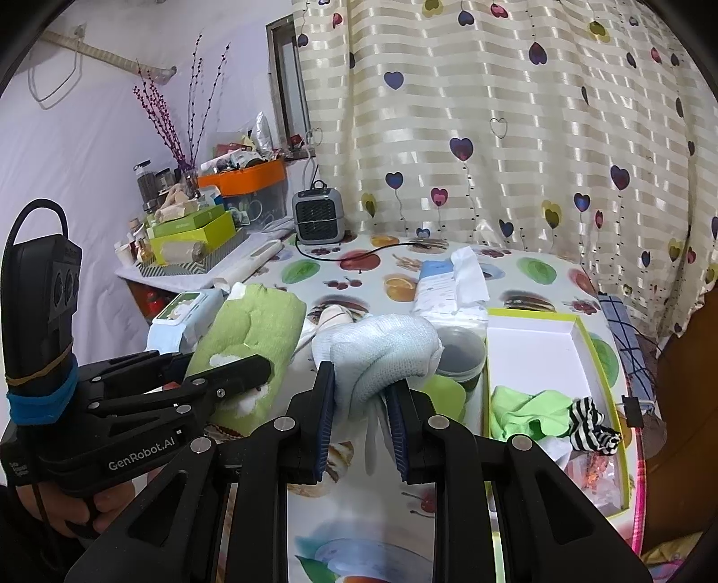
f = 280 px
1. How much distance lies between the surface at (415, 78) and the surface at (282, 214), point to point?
roughly 621 millimetres
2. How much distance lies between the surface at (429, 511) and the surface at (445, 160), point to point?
roughly 711 millimetres
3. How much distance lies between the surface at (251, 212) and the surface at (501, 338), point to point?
roughly 781 millimetres
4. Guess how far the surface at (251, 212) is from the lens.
roughly 801 millimetres
